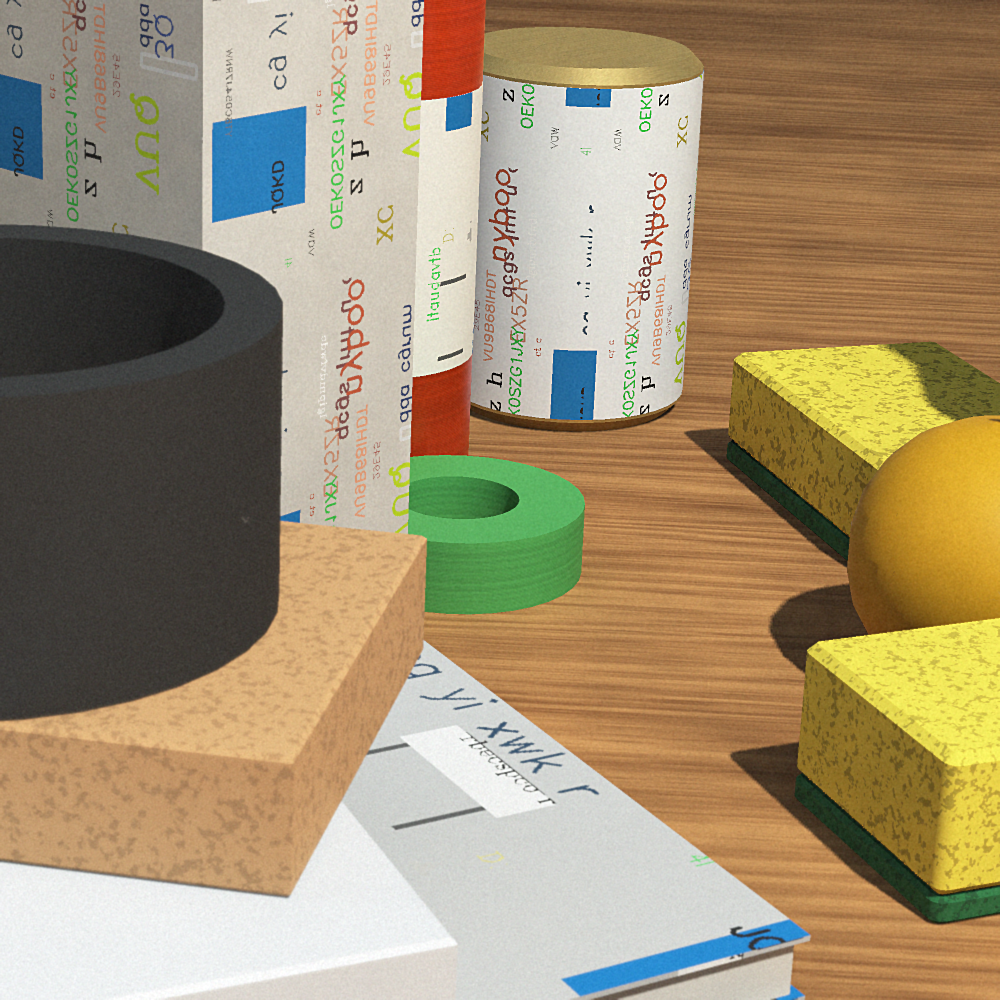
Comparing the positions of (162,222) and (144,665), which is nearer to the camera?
(144,665)

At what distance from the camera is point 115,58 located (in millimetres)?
550

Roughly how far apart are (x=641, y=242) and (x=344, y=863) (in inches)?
16.66

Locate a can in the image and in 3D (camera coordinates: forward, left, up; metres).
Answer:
(584, 226), at (0.778, -0.025, 0.080)

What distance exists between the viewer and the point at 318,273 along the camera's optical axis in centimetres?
57.4

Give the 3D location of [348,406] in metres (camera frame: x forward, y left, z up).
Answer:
(0.593, 0.034, 0.021)

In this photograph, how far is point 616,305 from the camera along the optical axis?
78.8cm

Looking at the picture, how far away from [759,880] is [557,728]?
80 mm

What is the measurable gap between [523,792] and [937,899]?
0.330ft

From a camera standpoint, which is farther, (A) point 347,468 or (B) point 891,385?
(B) point 891,385

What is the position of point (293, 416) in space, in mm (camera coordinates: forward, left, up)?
(580, 45, 18)

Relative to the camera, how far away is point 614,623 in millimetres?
665

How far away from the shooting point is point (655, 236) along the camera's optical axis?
788mm

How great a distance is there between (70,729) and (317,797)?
1.48 inches

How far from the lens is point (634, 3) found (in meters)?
1.528

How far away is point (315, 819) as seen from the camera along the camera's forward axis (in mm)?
387

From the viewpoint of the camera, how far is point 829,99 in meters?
1.291

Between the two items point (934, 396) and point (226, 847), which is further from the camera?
point (934, 396)
